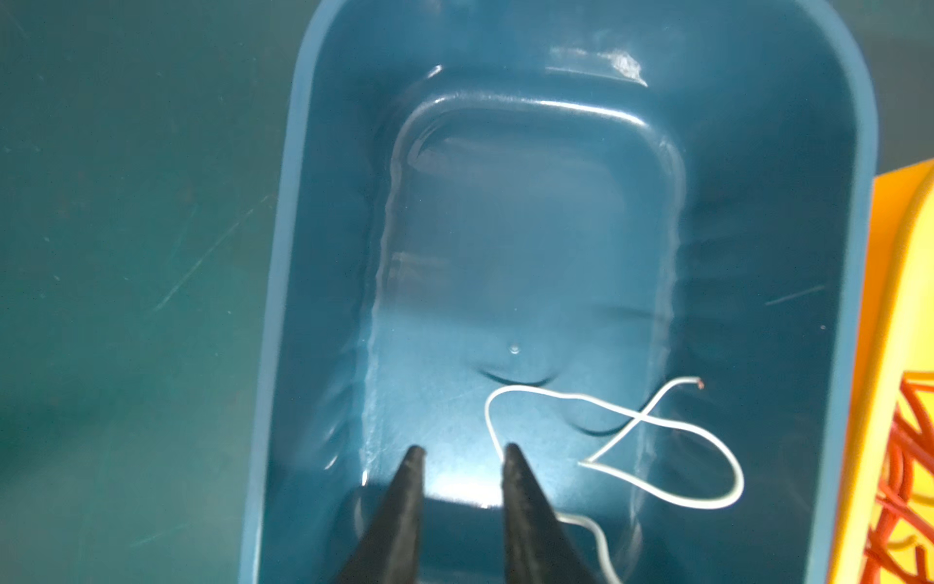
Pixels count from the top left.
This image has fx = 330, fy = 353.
**If we only count the gripper's forward direction, how far is the blue bin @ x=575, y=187 from the fingertips?
[A] 2.2 inches
[B] 3.6 inches
[C] 1.3 inches
[D] 0.8 inches**
B

**Compute the lateral displacement of the blue bin from the center of the fingertips.
[A] 2.1 inches left
[B] 2.1 inches right**
B

**How far above or below the gripper's pointing line is the blue bin in the wrist camera image?
[A] 2.2 inches up
[B] 2.2 inches down**
A

